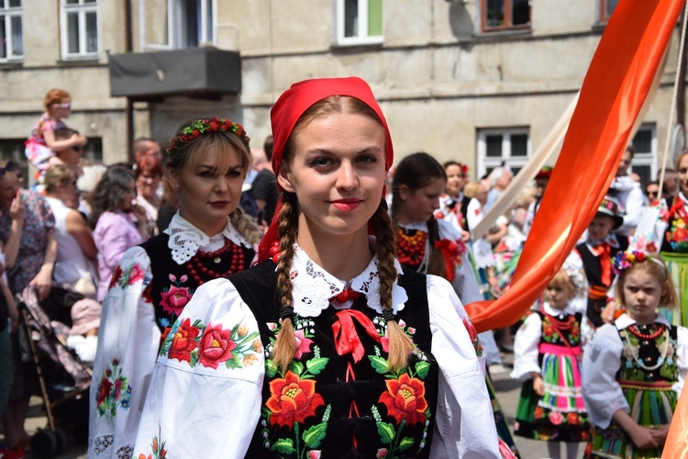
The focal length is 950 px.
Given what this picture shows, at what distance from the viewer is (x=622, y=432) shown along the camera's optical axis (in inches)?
188

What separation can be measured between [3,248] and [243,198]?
230 cm

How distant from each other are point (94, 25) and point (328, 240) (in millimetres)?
17062

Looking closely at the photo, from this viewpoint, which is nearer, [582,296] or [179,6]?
[582,296]

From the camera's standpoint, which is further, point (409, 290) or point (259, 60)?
point (259, 60)

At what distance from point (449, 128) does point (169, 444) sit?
1416 cm

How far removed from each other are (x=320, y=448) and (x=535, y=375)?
391 centimetres

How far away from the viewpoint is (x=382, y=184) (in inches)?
96.5

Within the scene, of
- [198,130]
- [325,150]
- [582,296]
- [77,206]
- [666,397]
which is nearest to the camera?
[325,150]

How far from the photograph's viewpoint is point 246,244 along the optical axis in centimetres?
395

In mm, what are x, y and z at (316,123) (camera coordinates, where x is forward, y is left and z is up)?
(2365, 70, 265)

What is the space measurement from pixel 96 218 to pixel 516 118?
1002 centimetres

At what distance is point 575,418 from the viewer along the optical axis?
5859 mm

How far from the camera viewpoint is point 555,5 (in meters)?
15.1

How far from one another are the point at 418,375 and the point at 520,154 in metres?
14.0

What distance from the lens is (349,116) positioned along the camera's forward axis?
2365 millimetres

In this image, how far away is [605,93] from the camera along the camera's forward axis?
3650mm

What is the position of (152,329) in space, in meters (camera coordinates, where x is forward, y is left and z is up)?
(3.64, 0.74, -0.38)

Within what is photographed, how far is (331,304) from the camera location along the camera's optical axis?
245cm

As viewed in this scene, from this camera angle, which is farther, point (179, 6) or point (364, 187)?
point (179, 6)

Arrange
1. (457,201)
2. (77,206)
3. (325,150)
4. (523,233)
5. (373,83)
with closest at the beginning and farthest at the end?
(325,150), (77,206), (457,201), (523,233), (373,83)

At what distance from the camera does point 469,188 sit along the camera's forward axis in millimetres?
11211

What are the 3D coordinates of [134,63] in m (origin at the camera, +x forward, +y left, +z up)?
(17.31, 3.83, 3.03)
